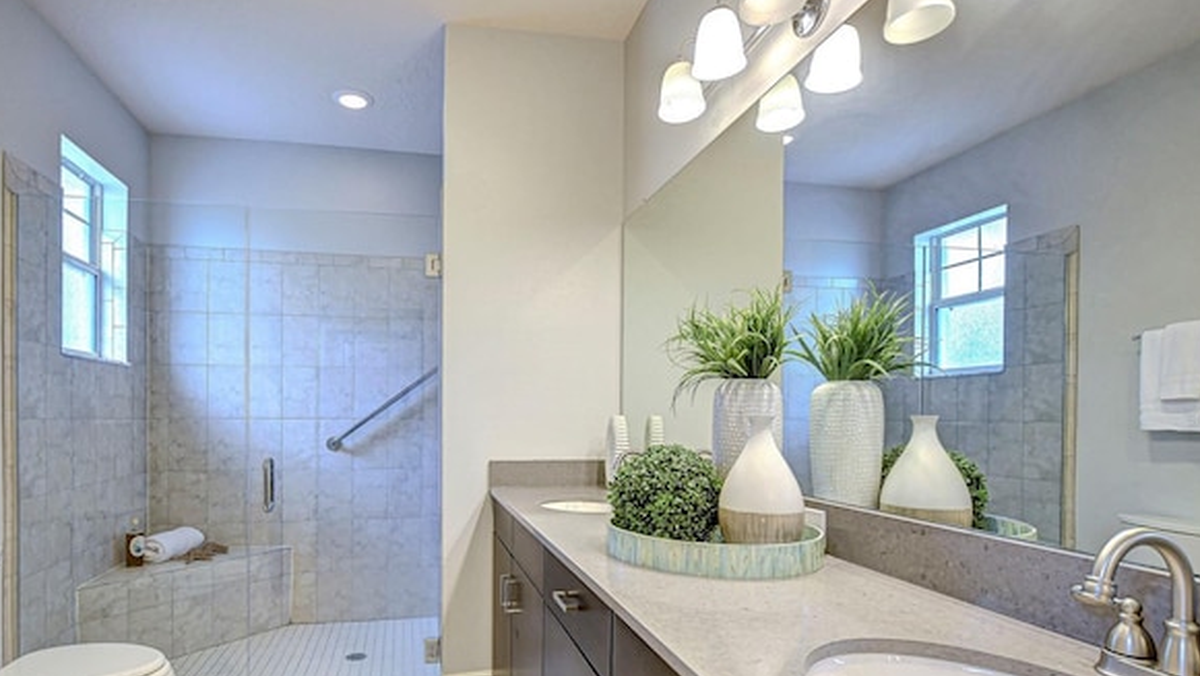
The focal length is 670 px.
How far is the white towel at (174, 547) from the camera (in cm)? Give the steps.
Edges: (143, 552), (205, 536)
Actual size: about 29.3 cm
Size in pixels = sqrt((205 - 143)^2 + (552 - 536)^2) = 64 px
Distance from the camera = focal length * actual size / size in pixels = 670 * 29.3 / 64 = 306.7 cm
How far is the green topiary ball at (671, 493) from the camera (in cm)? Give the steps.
Edges: (609, 493), (720, 493)
Actual size: about 23.1 cm
Size in pixels = 720 - 609 = 111 px
Distance from the camera = focal length * actual size / size in pixels = 670 * 23.1 / 111 = 139.4 cm
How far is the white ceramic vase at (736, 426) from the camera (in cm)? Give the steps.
Edges: (725, 379), (725, 476)
Actual size: about 22.1 cm
Size in pixels = 476 - 379 = 97 px
Distance from the camera = focal length * actual size / size in pixels = 670 * 22.1 / 97 = 152.6 cm
